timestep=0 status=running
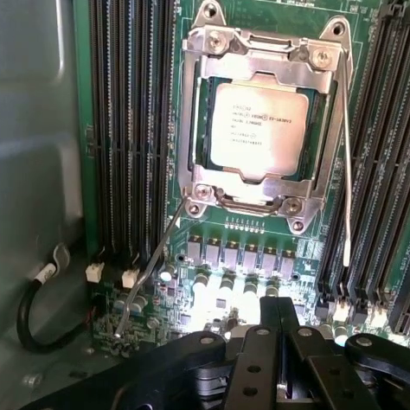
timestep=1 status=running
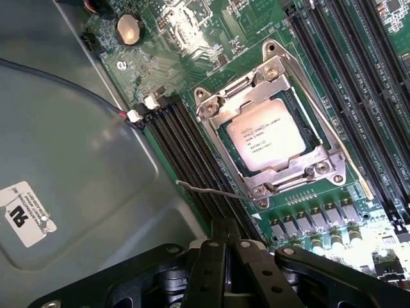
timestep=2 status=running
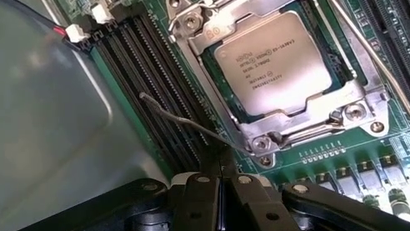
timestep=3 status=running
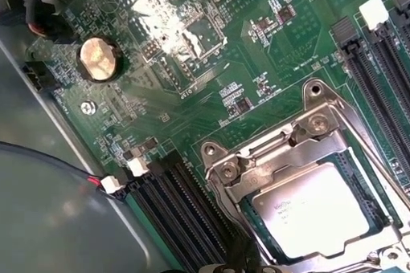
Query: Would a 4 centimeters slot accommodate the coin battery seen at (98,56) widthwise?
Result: Yes
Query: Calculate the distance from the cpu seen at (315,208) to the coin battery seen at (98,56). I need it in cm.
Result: 12.6 centimeters
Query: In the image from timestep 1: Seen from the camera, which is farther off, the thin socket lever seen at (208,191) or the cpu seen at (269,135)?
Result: The thin socket lever
